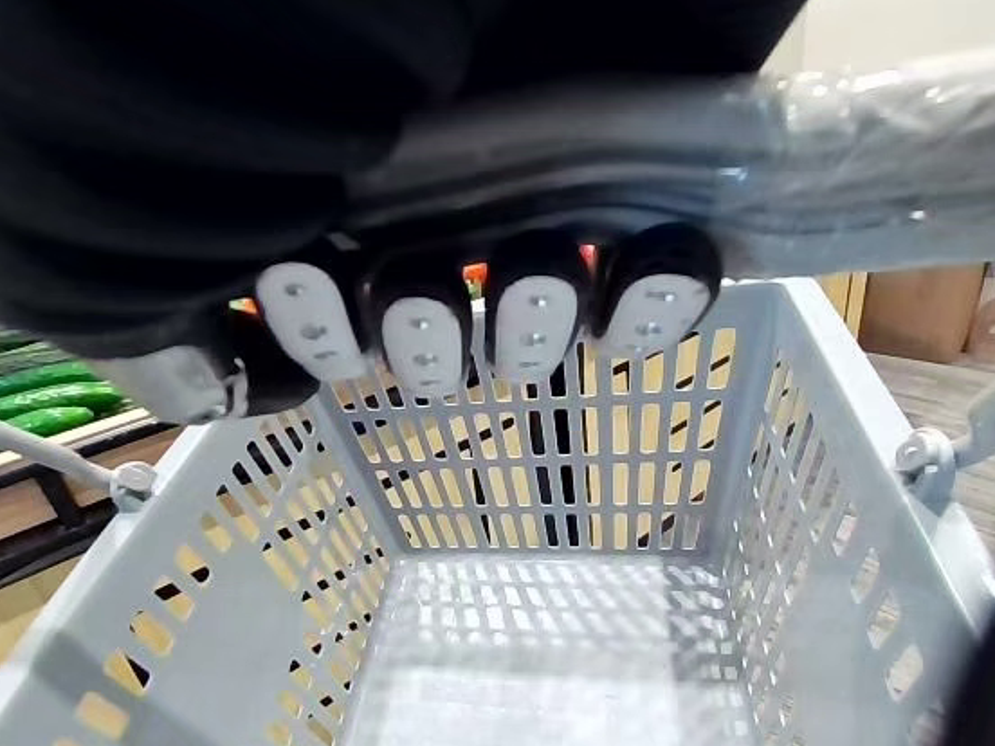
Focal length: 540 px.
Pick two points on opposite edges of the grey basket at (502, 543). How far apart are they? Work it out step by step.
True size ~ 23.6 cm
Opposite edges: (98, 543), (977, 543)
Size in the image = 977 - 98 = 879 px
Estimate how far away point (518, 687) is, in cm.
30.4
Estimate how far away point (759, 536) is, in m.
0.253
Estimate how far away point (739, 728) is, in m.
0.259
